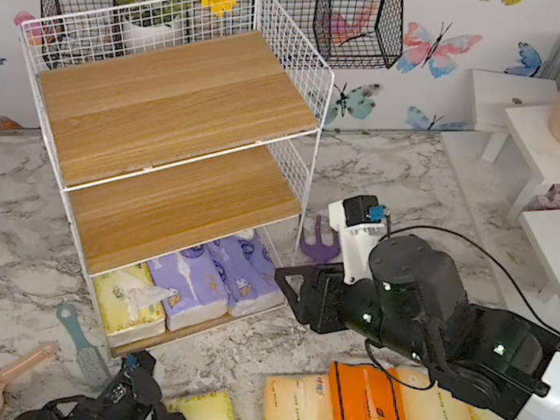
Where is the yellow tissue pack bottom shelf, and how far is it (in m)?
(130, 298), 0.909 m
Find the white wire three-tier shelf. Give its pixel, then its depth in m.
(188, 123), 0.669 m
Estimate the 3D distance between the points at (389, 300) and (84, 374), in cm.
54.3
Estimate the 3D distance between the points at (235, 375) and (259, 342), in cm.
6.8
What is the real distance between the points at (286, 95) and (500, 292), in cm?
55.8
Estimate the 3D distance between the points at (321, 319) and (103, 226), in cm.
32.0
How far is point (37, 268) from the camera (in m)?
1.032
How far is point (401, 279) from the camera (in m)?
0.512
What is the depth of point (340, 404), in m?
0.814
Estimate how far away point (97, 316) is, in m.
0.890
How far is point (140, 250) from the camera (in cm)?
76.3
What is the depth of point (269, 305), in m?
0.945
